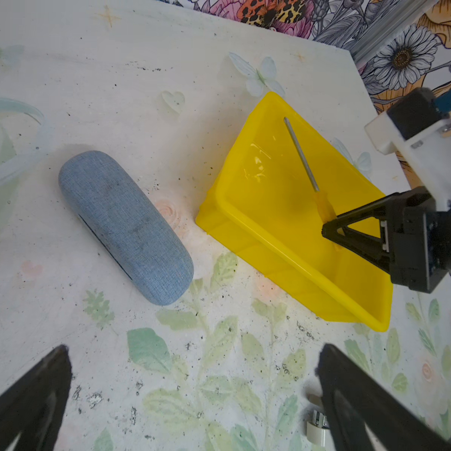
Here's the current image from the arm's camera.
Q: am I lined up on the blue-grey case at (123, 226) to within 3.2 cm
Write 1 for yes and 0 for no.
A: 0
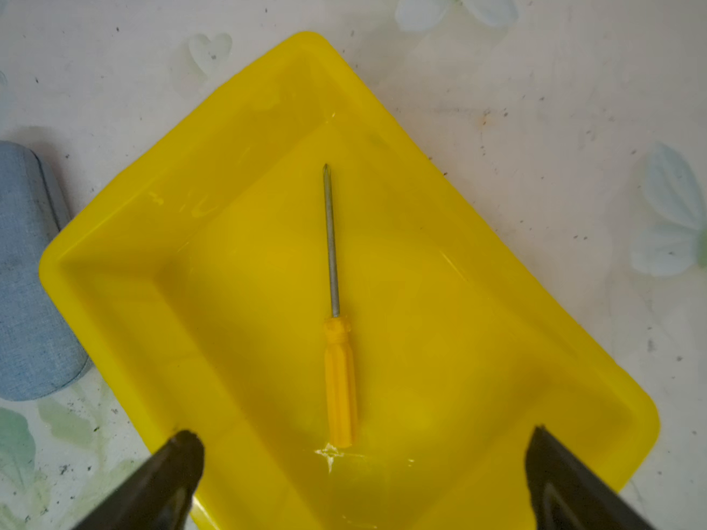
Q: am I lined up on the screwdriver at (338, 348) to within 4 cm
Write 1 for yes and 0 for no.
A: 0
